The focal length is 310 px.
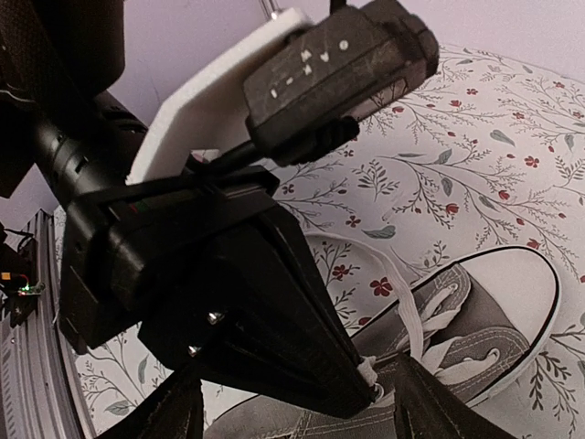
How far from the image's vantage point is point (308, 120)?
0.07m

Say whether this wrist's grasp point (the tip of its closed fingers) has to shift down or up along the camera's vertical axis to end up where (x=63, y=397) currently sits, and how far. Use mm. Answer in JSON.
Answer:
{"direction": "down", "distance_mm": 139}

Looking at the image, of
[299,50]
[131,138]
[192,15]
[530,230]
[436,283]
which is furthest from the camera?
[192,15]

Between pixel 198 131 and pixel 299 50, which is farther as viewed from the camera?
pixel 198 131

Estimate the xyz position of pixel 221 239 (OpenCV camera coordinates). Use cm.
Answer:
(-2.0, 0.6, 8.3)

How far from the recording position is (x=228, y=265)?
0.263 feet

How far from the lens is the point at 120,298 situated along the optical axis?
69 mm

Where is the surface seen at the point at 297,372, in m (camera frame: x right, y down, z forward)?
(0.001, 0.058, 0.108)

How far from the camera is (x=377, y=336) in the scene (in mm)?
167

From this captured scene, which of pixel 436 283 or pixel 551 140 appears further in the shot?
pixel 551 140

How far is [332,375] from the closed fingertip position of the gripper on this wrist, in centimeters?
1.1

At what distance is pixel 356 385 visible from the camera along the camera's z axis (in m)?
0.09

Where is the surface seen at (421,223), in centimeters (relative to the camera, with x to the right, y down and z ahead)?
(10.6, 0.5, 24.4)

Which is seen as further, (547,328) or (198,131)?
(547,328)

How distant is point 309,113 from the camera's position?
6.8 cm

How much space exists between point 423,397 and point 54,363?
388mm

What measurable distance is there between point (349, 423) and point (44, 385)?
35.2 cm

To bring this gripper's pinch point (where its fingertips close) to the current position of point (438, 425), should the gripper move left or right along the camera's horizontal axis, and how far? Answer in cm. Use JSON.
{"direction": "right", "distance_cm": 3.5}

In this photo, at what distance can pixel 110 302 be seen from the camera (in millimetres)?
75

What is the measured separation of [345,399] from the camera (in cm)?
9.5

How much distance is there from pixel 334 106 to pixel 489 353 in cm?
14.1

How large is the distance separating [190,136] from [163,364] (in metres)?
0.08

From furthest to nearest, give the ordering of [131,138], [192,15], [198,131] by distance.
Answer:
[192,15] → [131,138] → [198,131]

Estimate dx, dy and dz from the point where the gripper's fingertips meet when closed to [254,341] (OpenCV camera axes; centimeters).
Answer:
(-1.7, -0.4, 2.1)

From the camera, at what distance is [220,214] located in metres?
0.09

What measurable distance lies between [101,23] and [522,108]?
40.6 centimetres

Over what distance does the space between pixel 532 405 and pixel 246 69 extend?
23.1 cm
